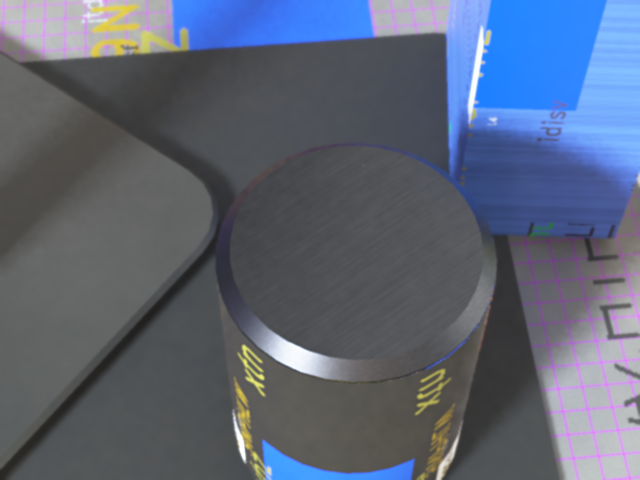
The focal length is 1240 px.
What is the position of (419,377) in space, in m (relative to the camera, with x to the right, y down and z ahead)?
(0.025, 0.035, 0.311)

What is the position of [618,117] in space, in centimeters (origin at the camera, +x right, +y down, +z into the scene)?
(9.5, -3.9, 39.5)

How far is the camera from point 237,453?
0.409 m

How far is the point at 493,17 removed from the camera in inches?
14.14

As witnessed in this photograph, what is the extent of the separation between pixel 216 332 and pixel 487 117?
0.395 feet

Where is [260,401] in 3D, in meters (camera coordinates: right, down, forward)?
(-0.016, 0.044, 0.339)

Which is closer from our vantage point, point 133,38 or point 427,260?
point 427,260

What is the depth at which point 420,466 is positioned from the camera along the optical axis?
36.7 cm

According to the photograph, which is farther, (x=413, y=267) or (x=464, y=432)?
(x=464, y=432)

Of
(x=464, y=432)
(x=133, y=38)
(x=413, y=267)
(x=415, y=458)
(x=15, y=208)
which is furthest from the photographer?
(x=133, y=38)

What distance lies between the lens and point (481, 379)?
0.424 meters

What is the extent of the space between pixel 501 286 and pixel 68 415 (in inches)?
6.22

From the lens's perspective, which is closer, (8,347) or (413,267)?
(413,267)

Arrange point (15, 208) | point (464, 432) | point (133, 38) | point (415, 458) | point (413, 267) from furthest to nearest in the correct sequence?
point (133, 38)
point (15, 208)
point (464, 432)
point (415, 458)
point (413, 267)

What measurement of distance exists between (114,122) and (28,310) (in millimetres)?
86

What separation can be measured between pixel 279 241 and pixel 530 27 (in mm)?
103

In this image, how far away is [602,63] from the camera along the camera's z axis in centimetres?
37.4

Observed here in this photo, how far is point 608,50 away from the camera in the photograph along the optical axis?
0.369m

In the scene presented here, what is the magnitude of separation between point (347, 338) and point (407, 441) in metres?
0.051

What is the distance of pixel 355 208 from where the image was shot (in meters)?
0.329

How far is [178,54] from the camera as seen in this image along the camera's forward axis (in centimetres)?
50.3

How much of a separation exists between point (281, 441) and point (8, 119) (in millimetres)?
192

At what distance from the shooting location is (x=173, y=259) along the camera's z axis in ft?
1.437
